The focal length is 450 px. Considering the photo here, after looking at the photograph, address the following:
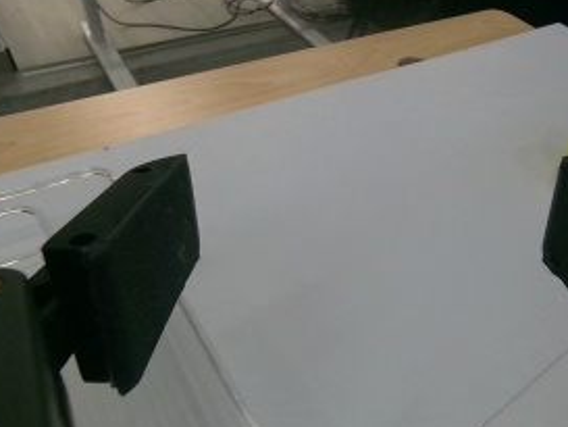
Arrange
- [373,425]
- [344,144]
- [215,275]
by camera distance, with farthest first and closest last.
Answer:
[344,144] → [215,275] → [373,425]

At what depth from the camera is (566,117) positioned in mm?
424

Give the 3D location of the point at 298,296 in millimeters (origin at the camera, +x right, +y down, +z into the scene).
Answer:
(9, 49, 268)

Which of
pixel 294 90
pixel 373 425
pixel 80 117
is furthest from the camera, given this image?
pixel 294 90

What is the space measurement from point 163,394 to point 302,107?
26.7 cm

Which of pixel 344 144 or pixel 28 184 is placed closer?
pixel 28 184

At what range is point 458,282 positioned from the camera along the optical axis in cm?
28.1

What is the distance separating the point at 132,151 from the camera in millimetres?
355

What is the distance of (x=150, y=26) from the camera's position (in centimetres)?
192.7

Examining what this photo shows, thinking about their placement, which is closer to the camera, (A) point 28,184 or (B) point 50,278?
(B) point 50,278

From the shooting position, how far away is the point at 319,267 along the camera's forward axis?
0.930 ft

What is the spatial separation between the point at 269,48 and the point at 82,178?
5.506 ft

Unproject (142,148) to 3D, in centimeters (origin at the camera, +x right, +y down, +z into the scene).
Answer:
(-10.5, -4.8, 35.7)

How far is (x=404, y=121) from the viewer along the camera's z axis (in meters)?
0.399

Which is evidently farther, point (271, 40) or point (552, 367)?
point (271, 40)

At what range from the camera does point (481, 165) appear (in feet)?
1.194

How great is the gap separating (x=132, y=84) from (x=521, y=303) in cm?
151.5

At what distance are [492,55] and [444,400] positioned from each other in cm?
42.8

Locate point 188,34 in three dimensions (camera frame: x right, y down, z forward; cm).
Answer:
(-38.1, -72.8, 191.0)

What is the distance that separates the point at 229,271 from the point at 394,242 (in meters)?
0.110

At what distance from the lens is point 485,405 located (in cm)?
22.7

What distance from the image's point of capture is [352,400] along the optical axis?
8.93 inches

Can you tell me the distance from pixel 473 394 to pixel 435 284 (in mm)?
72
